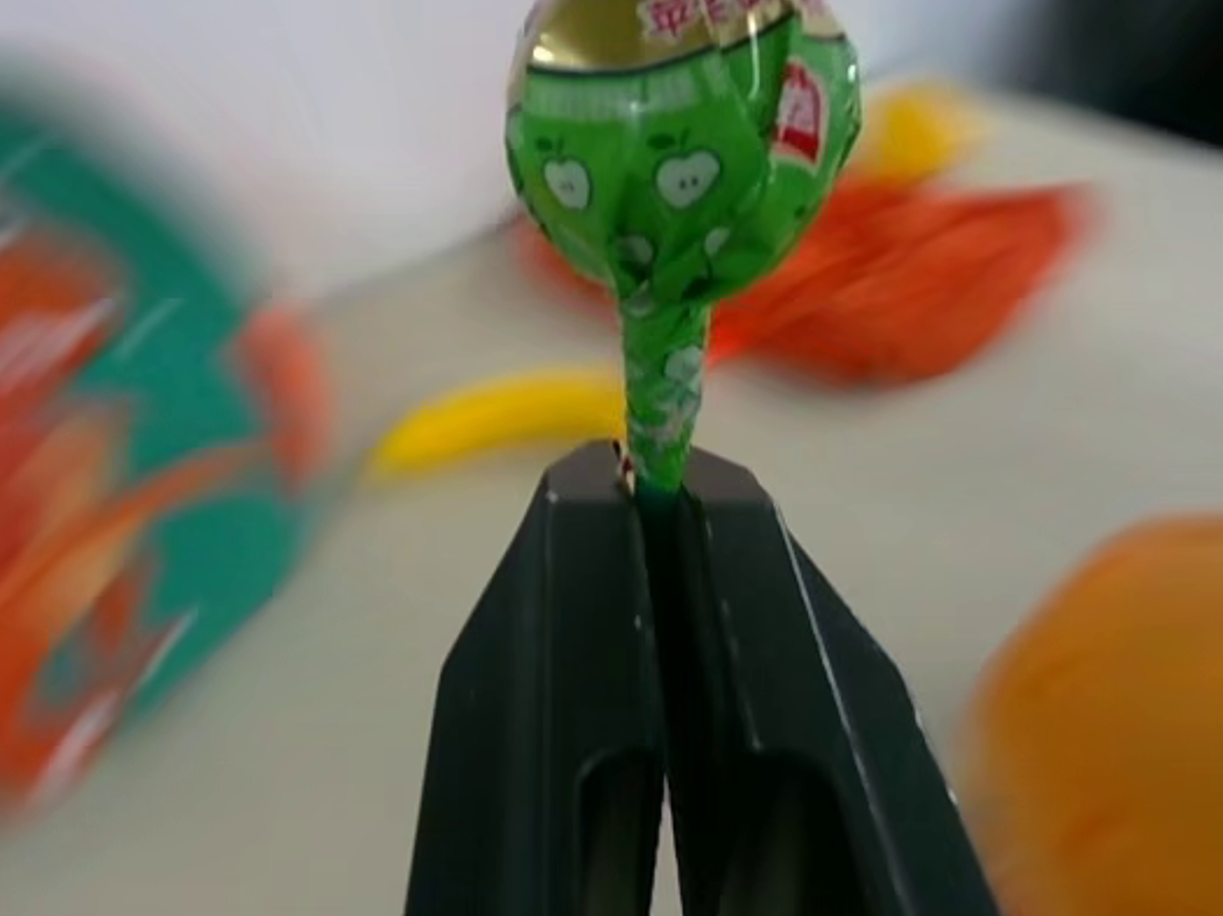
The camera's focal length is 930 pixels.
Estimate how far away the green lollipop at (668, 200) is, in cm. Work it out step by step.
Actual size: about 2.8 cm
Endpoints: (508, 118), (782, 258)
Size in the image = sqrt((782 - 508)^2 + (258 - 118)^2) = 308 px
Distance = focal length * actual size / size in the image = 930 * 2.8 / 308 = 8.5 cm
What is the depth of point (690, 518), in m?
0.078
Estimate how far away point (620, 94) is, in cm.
7.8
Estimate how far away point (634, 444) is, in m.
0.085
